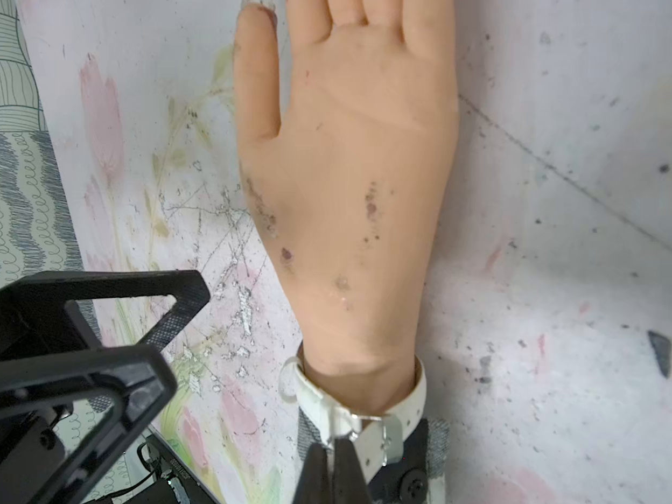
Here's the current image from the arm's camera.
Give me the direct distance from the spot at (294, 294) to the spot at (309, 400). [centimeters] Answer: About 3.8 cm.
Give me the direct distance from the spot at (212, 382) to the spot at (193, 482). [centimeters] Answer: About 17.0 cm.
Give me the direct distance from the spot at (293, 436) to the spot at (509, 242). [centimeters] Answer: About 19.1 cm.
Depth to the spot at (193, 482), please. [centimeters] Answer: About 40.4 cm.
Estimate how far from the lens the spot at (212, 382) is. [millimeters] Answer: About 317 mm.
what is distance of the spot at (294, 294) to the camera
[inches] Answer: About 5.2 in.
